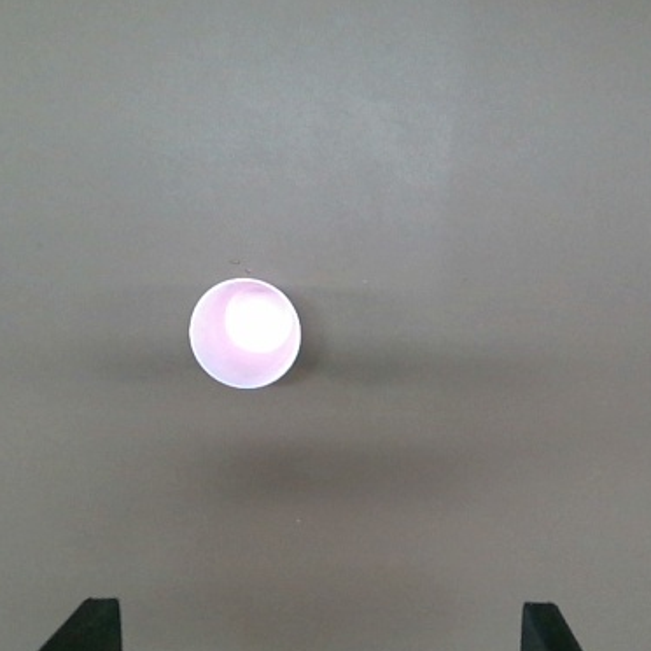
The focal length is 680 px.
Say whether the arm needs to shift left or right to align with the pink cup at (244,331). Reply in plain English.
Relative to my fingers, the pink cup at (244,331) is on my left.
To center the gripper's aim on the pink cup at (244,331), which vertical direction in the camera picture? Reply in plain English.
To line up on the pink cup at (244,331), the camera view shows the gripper should go up.
